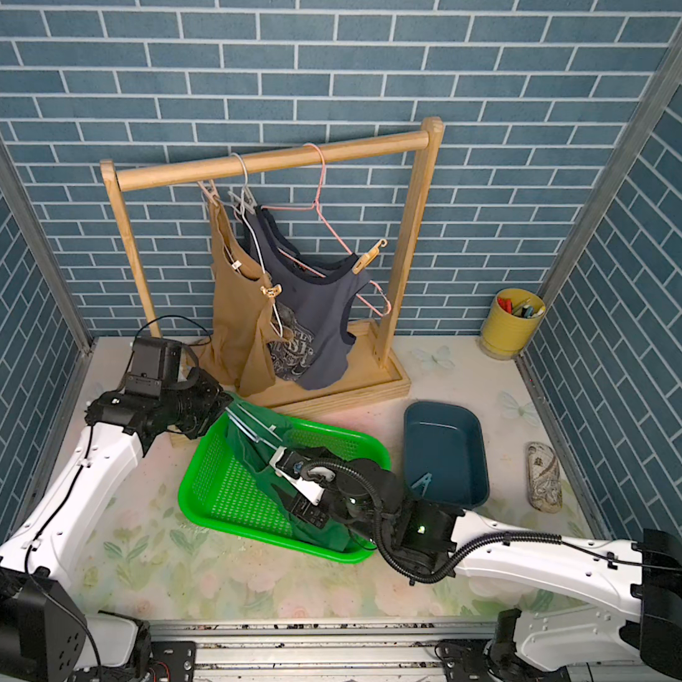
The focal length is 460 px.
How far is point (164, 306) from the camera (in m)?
1.184
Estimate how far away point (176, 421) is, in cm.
67.0
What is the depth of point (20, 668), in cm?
41.8
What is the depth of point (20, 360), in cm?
97.6
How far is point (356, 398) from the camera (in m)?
1.065
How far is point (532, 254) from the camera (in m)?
1.076
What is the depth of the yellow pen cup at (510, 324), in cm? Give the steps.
Edges: (485, 315), (535, 332)
Physical size: about 13.3 cm
Size in the image = sqrt((535 - 485)^2 + (332 - 315)^2) = 53 px
Distance from the camera = focal length * physical size / size in the image = 460 * 13.3 / 53 = 115.4 cm
